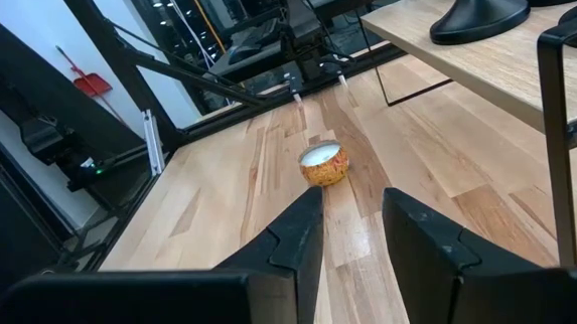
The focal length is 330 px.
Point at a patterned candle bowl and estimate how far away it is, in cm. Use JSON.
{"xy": [324, 157], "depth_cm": 39.9}
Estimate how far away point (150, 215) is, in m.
0.526
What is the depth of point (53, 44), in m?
3.213
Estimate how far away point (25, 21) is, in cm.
307.1
